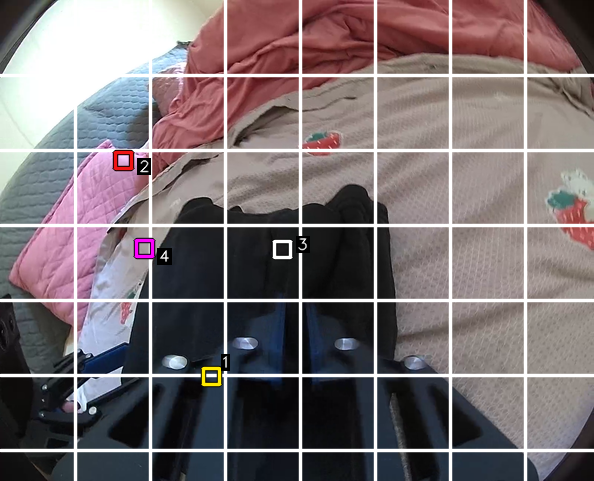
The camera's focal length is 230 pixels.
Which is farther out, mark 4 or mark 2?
mark 2
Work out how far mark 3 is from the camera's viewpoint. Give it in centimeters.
13.4 cm
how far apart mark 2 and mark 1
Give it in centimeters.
86.2 cm
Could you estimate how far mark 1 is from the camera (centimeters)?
6.0 cm
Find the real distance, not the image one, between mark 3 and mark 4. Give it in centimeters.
37.9 cm
